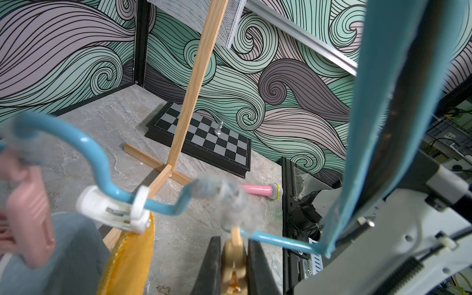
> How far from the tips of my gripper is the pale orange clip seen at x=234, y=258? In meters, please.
0.021 meters.
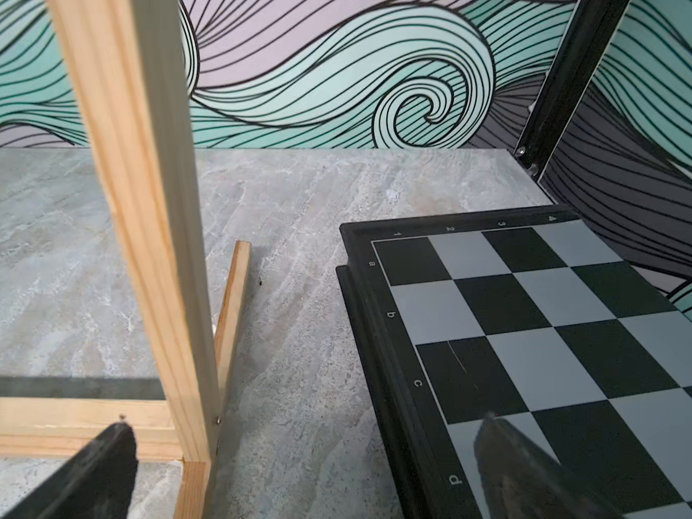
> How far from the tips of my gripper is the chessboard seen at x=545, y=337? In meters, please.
0.163 meters.
